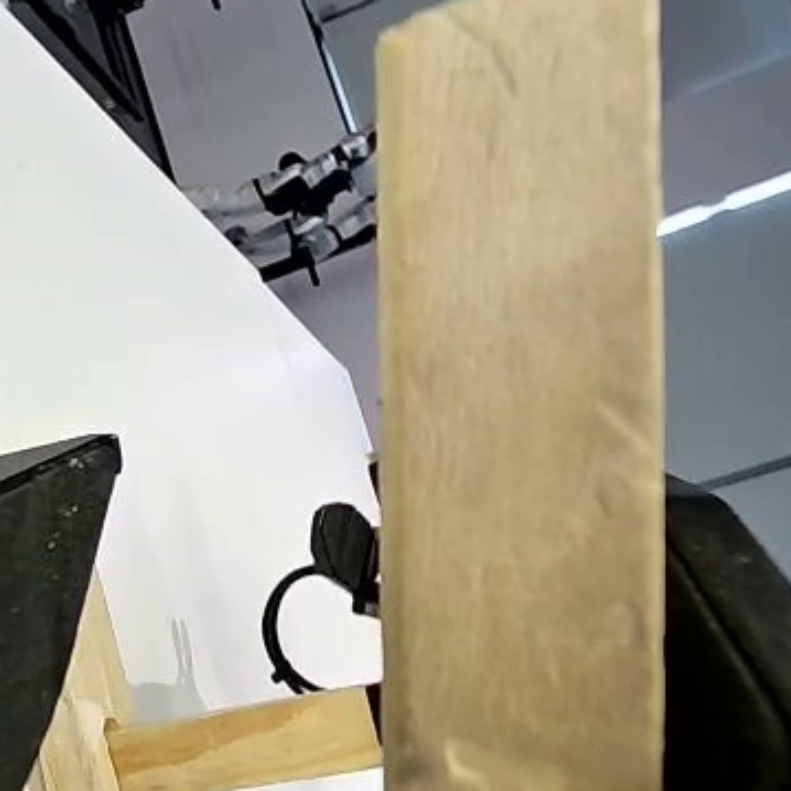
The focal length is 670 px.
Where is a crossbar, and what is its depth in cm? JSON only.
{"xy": [241, 737], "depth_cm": 24.8}
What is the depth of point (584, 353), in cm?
5.9
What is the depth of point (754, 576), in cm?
6.1
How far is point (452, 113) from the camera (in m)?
0.06
